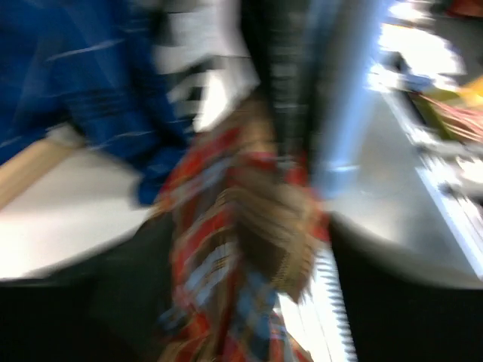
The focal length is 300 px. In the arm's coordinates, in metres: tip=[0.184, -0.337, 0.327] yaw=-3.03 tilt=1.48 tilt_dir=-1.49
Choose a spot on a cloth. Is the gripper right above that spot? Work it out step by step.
Cloth: at (83, 63)
Where the gripper would land: (247, 219)
Offset right in the picture ≈ -0.170 m
Offset up in the picture ≈ 0.240 m
Picture right, in the arm's axes = (cos(yaw), sin(yaw)) = (cos(-3.03), sin(-3.03)) = (-0.994, -0.111)
Picture up, in the arm's axes = (-sin(yaw), cos(yaw)) = (0.111, -0.994)
Move = offset right × picture right + offset up × picture up = -0.170 × (-0.994, -0.111) + 0.240 × (0.111, -0.994) = (0.196, -0.220) m
Goal = tip + move = (0.184, -0.337) + (0.196, -0.220) = (0.380, -0.557) m
Length of the move = √(0.196² + (-0.220)²) = 0.295 m
Lined up (within 0.02 m)? 0.295 ≥ 0.02, so no
